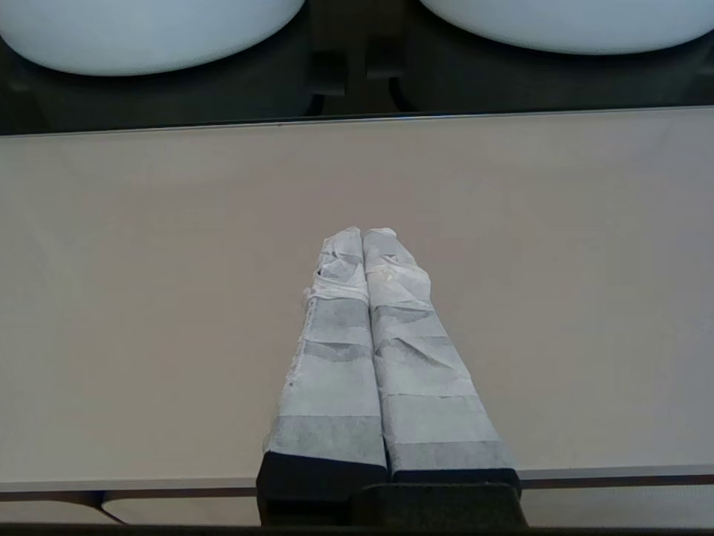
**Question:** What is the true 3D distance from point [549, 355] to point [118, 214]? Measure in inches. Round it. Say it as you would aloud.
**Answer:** ten inches

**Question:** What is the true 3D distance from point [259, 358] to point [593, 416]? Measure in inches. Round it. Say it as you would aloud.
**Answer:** six inches

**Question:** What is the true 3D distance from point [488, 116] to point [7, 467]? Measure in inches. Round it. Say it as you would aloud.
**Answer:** fourteen inches

